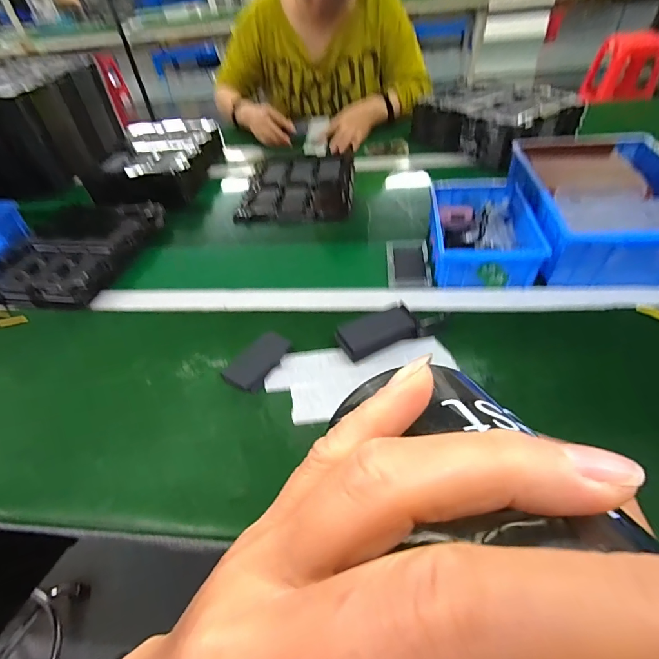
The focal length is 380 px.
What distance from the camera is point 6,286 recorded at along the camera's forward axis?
0.575 m

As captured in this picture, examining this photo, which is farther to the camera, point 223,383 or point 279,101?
point 279,101

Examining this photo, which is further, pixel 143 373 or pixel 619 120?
pixel 619 120

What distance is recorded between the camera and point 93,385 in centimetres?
45.4

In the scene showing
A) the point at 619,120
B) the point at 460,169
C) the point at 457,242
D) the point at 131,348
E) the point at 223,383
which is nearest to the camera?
the point at 223,383

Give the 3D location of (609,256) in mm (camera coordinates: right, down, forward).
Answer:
(345, -88, 493)

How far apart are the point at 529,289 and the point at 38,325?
70.3cm

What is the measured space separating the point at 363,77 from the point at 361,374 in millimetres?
956

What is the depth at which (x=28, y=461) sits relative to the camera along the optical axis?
383 mm

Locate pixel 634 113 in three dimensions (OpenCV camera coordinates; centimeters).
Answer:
(110.3, -77.5, 149.1)

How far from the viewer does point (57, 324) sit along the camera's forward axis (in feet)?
1.787

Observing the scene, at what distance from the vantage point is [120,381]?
1.495ft

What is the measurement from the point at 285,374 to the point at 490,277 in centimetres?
30.7

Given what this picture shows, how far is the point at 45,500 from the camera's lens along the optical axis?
0.349 m

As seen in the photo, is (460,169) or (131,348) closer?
(131,348)

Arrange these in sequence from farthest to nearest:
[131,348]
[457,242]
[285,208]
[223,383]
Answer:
1. [285,208]
2. [457,242]
3. [131,348]
4. [223,383]

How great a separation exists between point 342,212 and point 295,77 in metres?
0.568

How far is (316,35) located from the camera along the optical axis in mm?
1026

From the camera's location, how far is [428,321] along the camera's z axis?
1.555ft

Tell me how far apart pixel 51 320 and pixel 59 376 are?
0.128m

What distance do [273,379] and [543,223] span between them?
1.364 feet

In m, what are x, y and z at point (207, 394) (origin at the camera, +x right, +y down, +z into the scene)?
(-0.143, 0.077, 0.433)

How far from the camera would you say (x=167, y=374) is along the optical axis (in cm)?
45.8
